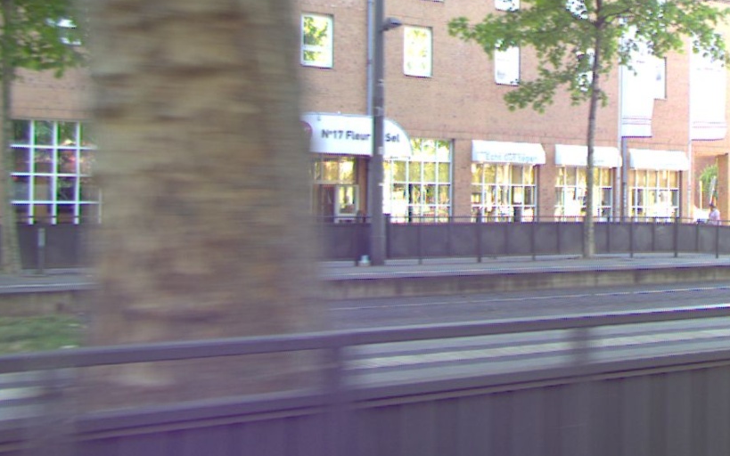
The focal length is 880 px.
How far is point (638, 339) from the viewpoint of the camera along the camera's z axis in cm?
728

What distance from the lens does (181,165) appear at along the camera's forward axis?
291cm

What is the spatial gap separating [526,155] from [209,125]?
31.6 metres

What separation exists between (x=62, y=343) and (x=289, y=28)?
23.5 feet

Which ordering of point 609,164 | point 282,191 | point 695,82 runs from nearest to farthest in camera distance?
point 282,191
point 695,82
point 609,164

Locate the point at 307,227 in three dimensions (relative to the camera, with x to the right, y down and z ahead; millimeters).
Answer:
(-195, -4, 3202)

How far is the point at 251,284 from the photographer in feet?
9.65

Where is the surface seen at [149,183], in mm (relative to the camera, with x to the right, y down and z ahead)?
(-678, -140, 2929)

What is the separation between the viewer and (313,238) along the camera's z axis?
317 cm

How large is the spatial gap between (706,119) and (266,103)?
31647mm

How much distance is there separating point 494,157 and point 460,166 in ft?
5.60

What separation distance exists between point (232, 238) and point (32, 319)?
912cm

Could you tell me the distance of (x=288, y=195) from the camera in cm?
314

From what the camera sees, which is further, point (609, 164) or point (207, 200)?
point (609, 164)

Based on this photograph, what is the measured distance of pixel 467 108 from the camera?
3299cm

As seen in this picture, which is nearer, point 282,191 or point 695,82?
point 282,191

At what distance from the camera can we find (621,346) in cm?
704

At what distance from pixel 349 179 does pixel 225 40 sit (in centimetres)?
2821

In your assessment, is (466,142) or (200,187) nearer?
(200,187)

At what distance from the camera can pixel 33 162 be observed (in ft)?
108

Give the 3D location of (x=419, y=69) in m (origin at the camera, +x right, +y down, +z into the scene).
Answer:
(2.02, -5.61, 32.05)

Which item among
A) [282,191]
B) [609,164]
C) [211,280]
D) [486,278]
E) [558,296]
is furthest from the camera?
[609,164]

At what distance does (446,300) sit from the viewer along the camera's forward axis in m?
13.3
